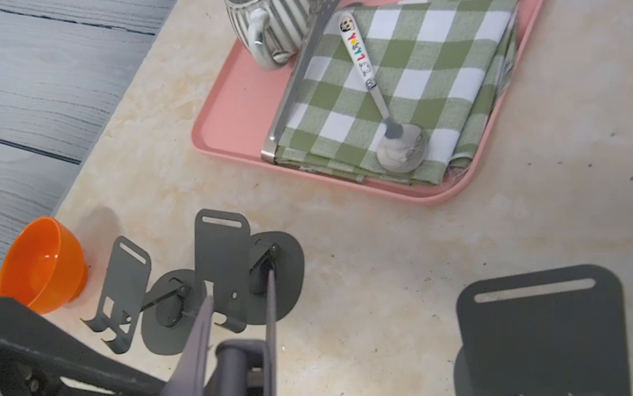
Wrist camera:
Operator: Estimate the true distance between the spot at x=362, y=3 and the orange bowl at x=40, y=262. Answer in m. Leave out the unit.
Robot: 0.458
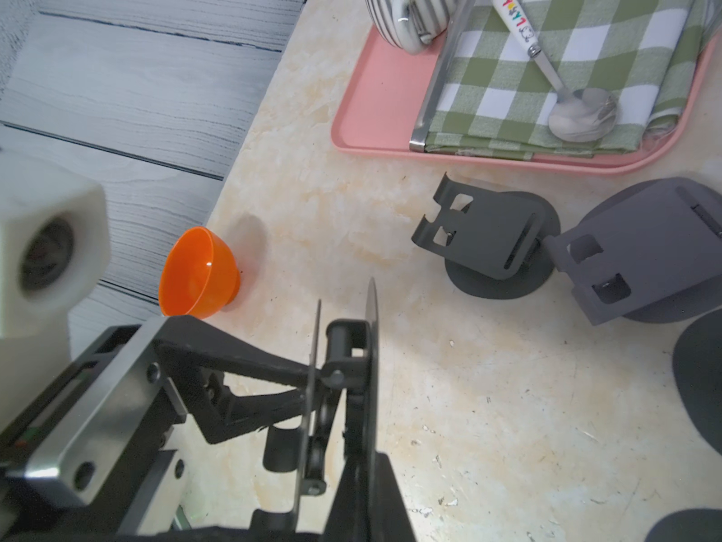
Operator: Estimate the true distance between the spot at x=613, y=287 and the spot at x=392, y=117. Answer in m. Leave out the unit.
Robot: 0.252
